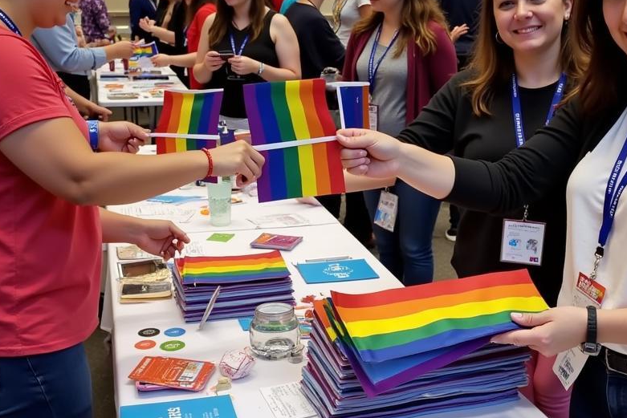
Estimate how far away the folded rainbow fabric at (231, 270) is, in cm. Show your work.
Endpoints: (175, 271), (286, 264)
Actual size: about 26.9 cm
Size in pixels = sqrt((286 - 175)^2 + (271 - 264)^2) = 111 px
Focal length: about 740 px
Depth = focal length * actual size / size in pixels = 740 * 26.9 / 111 = 179.3 cm
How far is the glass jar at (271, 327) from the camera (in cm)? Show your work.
Endpoints: (274, 302), (274, 359)
Actual size: about 12.2 cm
Size in pixels = 359 - 302 = 57 px
Depth = focal length * actual size / size in pixels = 740 * 12.2 / 57 = 158.4 cm
